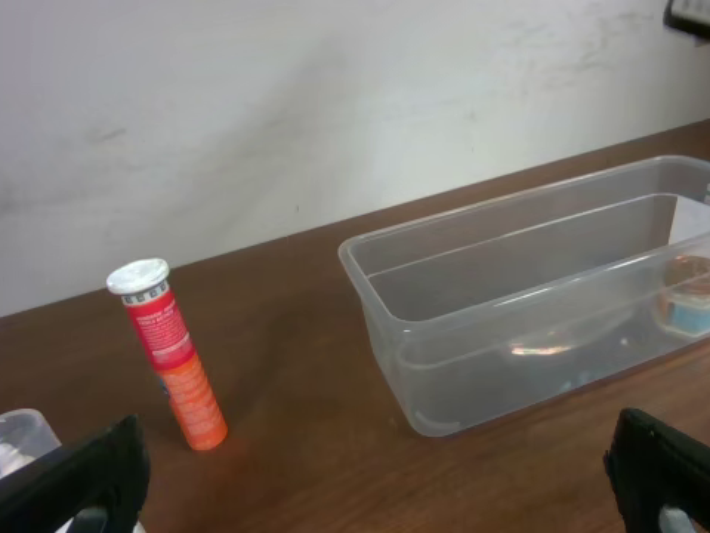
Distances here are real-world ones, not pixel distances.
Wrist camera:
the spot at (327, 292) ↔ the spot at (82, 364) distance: 243 mm
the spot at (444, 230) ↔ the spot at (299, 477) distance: 207 mm
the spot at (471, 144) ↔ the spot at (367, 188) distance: 171 mm
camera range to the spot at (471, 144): 700 mm
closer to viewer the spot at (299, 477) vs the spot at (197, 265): the spot at (299, 477)
